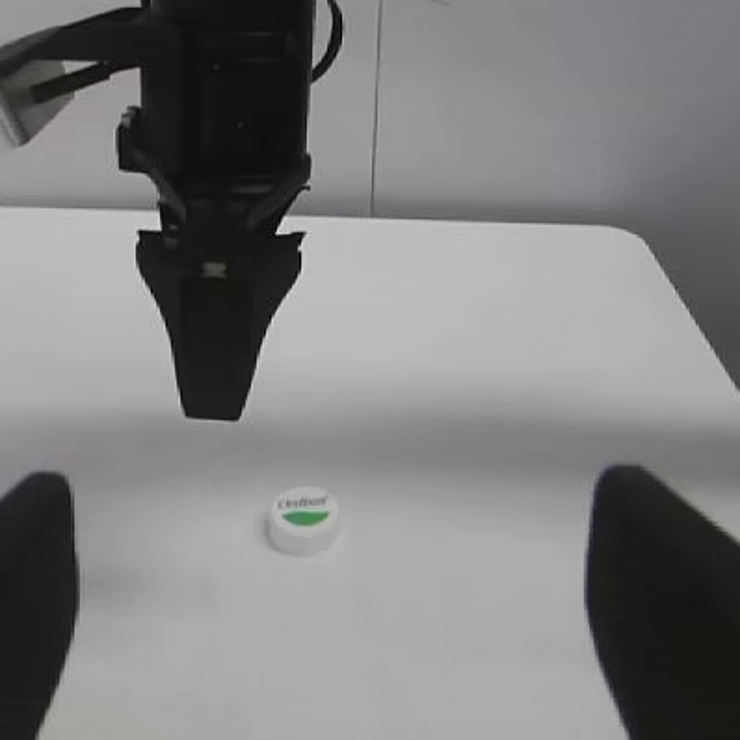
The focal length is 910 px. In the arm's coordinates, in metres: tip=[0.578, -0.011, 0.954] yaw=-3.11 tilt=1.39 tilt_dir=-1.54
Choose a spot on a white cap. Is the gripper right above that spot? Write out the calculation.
White cap: at (302, 519)
Where the gripper would land: below the image
Error right in the image ≈ -0.009 m
Error up in the image ≈ 0.204 m
Image right, in the arm's axes = (cos(yaw), sin(yaw)) = (cos(-3.11), sin(-3.11)) = (-1.000, -0.032)
Image up, in the arm's axes = (-sin(yaw), cos(yaw)) = (0.032, -1.000)
Move = error right × image right + error up × image up = -0.009 × (-1.000, -0.032) + 0.204 × (0.032, -1.000) = (0.016, -0.204) m
Target = tip + move = (0.578, -0.011) + (0.016, -0.204) = (0.594, -0.215) m
Length of the move = √(0.016² + (-0.204)²) = 0.205 m
Lined up (within 0.02 m)? 0.205 ≥ 0.02, so no
